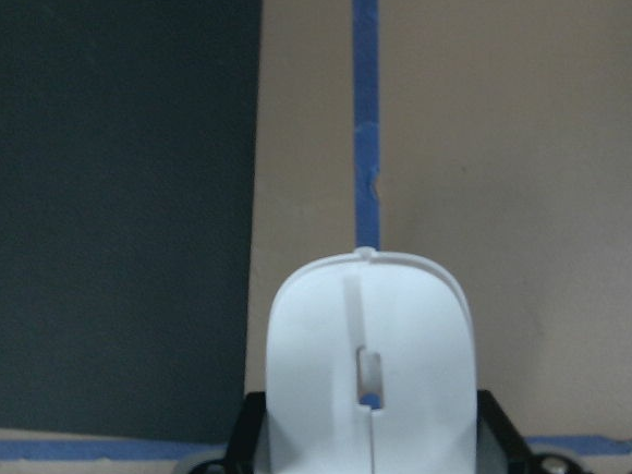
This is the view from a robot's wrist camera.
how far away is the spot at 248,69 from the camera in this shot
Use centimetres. about 19.4 centimetres
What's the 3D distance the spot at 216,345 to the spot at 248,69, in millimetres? about 112 millimetres
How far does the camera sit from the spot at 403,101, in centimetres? about 19.5 centimetres
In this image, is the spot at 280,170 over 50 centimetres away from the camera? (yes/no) no
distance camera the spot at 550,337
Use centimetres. about 21.1 centimetres
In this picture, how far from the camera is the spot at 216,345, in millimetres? about 212 millimetres
